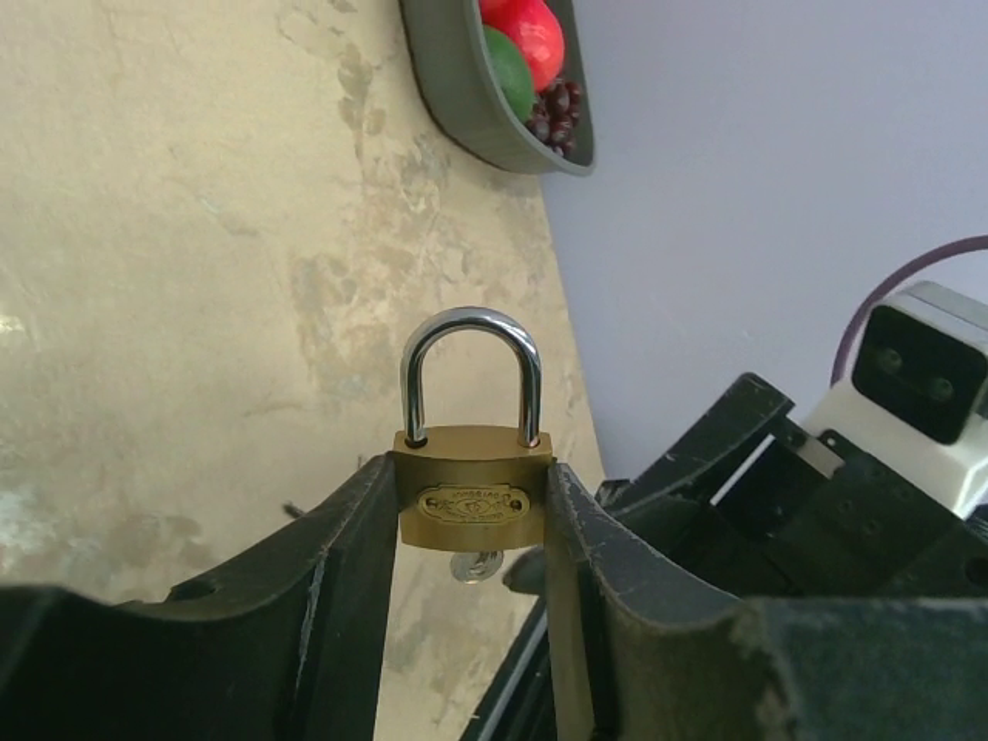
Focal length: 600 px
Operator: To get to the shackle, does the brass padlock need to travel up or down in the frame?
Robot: up
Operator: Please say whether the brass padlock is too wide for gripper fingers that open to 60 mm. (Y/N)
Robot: N
